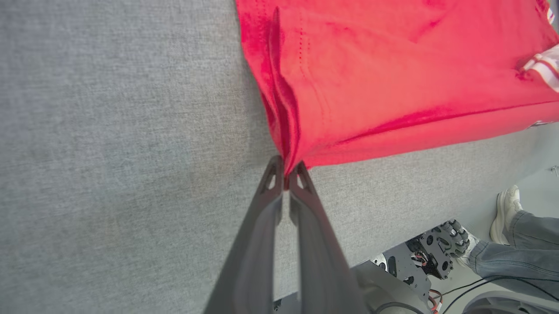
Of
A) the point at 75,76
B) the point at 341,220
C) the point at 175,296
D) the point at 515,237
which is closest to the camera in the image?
the point at 75,76

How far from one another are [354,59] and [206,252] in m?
0.157

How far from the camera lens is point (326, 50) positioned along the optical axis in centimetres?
13.4

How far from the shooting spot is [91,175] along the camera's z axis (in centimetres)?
10.0

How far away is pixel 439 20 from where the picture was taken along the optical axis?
17.3 cm

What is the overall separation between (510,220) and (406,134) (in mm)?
1073

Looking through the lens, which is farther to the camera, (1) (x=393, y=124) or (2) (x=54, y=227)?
(1) (x=393, y=124)

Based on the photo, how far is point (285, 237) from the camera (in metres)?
0.150

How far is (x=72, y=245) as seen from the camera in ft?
0.331

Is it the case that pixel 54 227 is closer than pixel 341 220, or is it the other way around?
pixel 54 227

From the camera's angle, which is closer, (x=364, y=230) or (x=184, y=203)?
(x=184, y=203)

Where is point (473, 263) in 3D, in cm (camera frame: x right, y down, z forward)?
(62.2, 36.5, 65.4)

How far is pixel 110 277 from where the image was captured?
11.0 cm

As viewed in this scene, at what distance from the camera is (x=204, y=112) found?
116mm

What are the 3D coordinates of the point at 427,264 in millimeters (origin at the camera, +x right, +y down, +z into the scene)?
(345, 270, 487)

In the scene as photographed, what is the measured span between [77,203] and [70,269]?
1.42 inches

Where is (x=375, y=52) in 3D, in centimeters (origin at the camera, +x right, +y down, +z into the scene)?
(6.8, -6.9, 14.9)

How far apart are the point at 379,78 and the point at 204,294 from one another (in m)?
0.186

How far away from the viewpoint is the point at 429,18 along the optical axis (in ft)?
0.552

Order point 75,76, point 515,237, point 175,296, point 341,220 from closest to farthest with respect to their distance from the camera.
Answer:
point 75,76, point 175,296, point 341,220, point 515,237

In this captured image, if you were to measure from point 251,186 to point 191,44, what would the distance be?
0.086 metres

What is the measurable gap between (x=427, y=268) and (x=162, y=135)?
62.8 centimetres

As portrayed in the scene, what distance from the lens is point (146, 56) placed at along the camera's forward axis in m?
0.104
